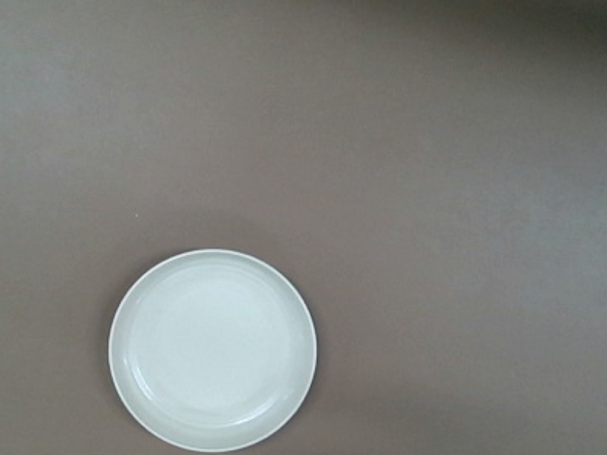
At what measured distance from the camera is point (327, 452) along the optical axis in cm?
59.1

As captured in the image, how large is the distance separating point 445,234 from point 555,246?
112mm

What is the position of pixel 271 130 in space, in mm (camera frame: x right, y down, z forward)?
(-32, -93, 581)

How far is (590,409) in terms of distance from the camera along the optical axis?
0.624 m

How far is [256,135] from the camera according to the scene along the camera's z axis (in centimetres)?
58.0

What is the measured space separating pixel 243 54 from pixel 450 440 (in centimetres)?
43.7

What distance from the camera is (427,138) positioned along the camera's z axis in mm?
600

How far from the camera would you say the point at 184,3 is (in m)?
0.570

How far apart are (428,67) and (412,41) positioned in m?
0.030

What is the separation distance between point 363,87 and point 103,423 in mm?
420

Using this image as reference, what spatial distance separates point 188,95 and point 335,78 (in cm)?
14.2

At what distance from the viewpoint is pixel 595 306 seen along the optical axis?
0.623 metres

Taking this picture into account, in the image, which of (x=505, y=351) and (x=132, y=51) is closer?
(x=132, y=51)

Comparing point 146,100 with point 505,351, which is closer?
point 146,100

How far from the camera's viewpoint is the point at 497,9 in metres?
0.608

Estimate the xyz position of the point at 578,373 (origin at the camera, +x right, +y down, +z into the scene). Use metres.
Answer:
(0.280, 0.150, 0.622)

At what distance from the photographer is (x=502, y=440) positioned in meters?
0.612

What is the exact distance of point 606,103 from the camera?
622mm

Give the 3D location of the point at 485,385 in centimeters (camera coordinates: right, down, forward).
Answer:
(18.4, 16.2, 61.0)

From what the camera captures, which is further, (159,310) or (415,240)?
(415,240)

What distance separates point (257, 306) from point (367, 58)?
261mm
